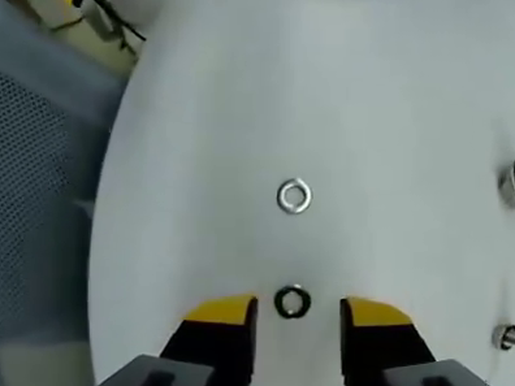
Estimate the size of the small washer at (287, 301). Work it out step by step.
Physical size ≈ 1.9 cm
Edges: (274, 303), (311, 299)
Size in the image = sqrt((311 - 274)^2 + (303 - 299)^2) = 37 px
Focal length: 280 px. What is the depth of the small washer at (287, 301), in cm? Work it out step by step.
Distance from the camera = focal length * physical size / size in the image = 280 * 1.9 / 37 = 14.4 cm
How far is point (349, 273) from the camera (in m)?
0.14
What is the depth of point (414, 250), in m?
0.14
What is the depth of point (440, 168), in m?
0.15
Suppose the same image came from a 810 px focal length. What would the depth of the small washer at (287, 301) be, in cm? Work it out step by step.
Distance from the camera = focal length * physical size / size in the image = 810 * 1.9 / 37 = 41.6 cm
